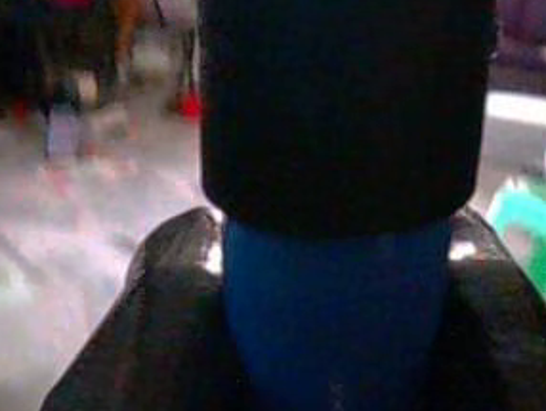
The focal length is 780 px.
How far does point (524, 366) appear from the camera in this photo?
6.8 cm

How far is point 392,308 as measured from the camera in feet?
0.212

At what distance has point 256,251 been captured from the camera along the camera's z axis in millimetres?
65

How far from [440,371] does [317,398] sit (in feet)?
0.041

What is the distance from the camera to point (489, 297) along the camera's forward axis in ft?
0.241

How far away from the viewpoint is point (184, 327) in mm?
70

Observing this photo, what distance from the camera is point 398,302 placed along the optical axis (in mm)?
64

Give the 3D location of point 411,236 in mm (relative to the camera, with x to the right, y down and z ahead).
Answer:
(11, 2, 63)

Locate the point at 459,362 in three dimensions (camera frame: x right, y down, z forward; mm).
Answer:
(17, 14, 71)

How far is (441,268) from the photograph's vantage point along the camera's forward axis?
2.63 inches

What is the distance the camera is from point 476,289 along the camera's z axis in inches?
2.92

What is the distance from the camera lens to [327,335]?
0.065m

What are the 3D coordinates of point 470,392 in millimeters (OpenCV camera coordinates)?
(17, 16, 69)
